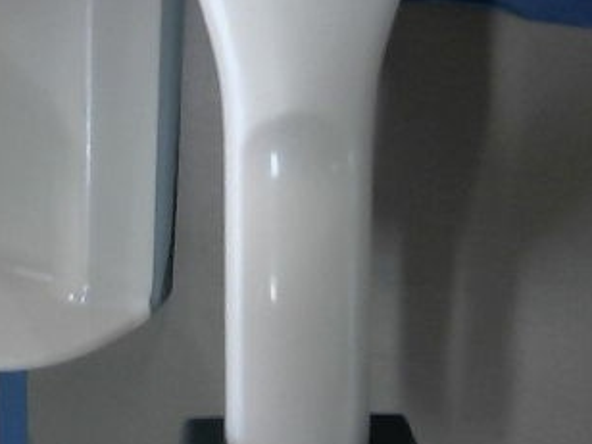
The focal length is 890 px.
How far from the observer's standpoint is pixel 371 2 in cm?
13.1

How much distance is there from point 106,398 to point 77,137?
2.99 inches

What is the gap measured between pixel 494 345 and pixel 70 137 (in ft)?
0.362

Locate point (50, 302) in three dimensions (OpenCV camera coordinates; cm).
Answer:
(-6.2, 2.0, 22.4)

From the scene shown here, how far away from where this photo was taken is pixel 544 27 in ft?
0.572

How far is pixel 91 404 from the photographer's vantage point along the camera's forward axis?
9.70 inches

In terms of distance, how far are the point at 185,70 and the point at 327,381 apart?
88 mm

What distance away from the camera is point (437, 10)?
18.0cm

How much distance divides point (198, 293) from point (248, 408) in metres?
0.086

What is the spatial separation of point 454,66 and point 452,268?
0.151 ft

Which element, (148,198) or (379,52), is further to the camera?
(148,198)

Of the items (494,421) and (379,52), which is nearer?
(379,52)

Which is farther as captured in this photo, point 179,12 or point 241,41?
point 179,12

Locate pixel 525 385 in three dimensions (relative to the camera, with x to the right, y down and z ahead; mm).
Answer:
(52, 37, 210)

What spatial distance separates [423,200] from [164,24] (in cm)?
6.9

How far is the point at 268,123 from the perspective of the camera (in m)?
0.133

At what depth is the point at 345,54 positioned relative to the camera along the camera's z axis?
0.132 meters

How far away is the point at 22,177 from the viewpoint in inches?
8.63

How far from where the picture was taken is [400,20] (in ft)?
0.600

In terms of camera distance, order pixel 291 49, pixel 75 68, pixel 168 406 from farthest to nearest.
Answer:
pixel 168 406 > pixel 75 68 > pixel 291 49

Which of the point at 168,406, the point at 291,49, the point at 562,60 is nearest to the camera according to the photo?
the point at 291,49

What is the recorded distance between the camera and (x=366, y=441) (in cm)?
14.6

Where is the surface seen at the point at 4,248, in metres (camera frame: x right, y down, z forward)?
(-0.076, 0.007, 0.228)
